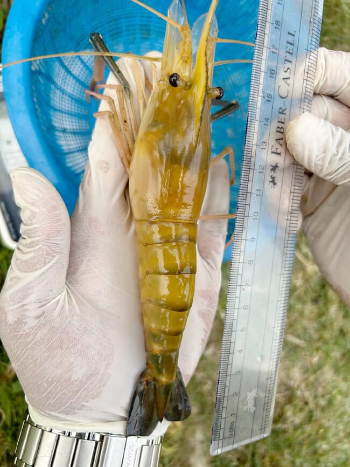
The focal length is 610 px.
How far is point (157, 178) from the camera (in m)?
0.30
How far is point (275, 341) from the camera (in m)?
0.31
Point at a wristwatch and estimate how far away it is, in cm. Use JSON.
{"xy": [83, 448], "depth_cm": 29.3}
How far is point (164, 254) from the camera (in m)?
0.30
